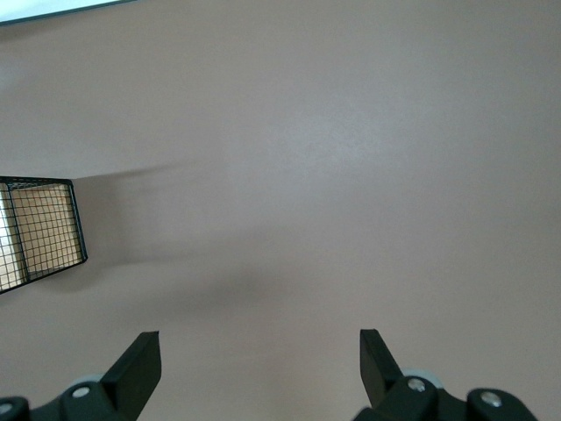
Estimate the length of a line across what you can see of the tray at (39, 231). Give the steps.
True span ~ 16.1 cm
Opposite edges: (43, 178), (43, 276)
Apparent span = 276 - 178 = 98 px
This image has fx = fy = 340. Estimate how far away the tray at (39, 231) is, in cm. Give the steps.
Depth = focal length * true span / apparent span = 340 * 16.1 / 98 = 55.9 cm
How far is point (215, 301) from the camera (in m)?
0.651
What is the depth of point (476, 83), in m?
0.602
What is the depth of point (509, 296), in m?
0.636
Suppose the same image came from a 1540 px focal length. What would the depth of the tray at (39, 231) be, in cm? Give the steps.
Depth = focal length * true span / apparent span = 1540 * 16.1 / 98 = 253.0 cm
